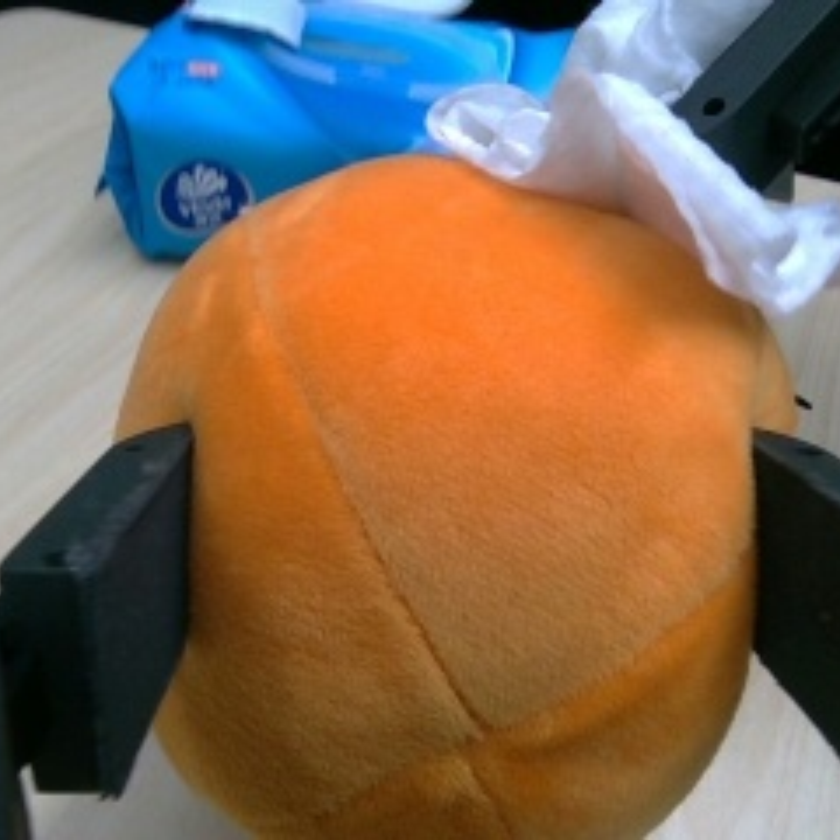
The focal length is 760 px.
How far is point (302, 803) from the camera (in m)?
0.077
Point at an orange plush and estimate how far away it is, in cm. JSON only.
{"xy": [467, 376], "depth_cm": 7.7}
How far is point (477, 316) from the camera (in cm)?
7.9
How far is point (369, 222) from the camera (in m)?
0.102
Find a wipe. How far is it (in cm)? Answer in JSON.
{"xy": [596, 148], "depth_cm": 10.1}
